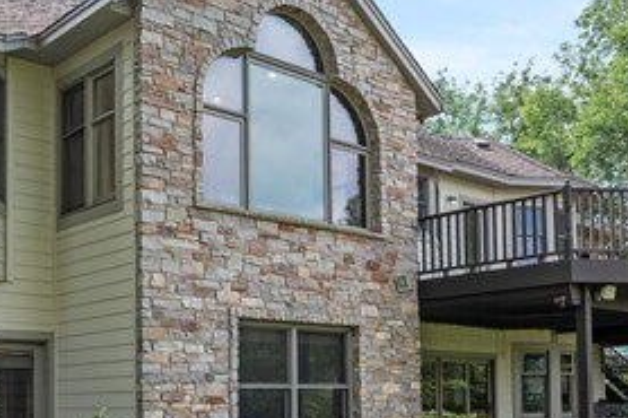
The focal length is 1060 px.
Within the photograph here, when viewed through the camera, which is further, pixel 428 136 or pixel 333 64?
pixel 428 136

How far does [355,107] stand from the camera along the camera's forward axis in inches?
549

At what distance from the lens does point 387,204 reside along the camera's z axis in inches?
552

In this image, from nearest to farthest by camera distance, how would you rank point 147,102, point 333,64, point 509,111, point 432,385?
1. point 147,102
2. point 333,64
3. point 432,385
4. point 509,111

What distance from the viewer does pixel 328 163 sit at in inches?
528

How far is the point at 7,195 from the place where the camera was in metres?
12.1

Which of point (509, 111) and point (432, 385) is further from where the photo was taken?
point (509, 111)

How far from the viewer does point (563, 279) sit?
1276 centimetres

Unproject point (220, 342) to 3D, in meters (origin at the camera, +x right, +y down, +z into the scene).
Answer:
(-1.03, 1.46, 11.62)

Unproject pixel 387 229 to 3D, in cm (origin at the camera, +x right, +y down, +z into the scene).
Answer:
(95, 26, 1397)

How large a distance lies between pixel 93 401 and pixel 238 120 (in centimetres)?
361

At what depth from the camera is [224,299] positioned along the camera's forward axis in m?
11.7

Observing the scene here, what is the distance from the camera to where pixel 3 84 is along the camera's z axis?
12.1 meters

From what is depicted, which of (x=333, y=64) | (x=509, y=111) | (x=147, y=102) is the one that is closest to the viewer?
(x=147, y=102)

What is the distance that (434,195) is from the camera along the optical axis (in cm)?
1851

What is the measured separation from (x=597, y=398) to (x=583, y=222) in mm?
9985

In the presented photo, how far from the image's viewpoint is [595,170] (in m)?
27.8

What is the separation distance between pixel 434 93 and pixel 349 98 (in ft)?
5.85

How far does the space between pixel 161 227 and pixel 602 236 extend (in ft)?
17.8

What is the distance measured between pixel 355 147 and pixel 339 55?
1.23 meters

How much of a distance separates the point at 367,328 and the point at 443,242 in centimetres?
192

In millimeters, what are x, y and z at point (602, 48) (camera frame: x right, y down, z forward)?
(8772, -4916, 33017)
